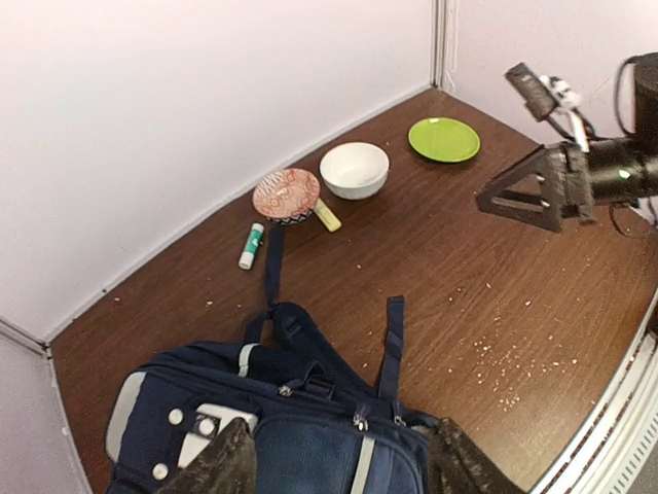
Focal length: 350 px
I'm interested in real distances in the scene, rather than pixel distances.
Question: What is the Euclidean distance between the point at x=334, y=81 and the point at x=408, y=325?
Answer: 520 mm

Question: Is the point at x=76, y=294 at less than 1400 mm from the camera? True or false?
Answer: true

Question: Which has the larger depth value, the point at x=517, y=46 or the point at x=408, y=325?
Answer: the point at x=517, y=46

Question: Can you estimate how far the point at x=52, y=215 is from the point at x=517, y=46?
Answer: 991 mm

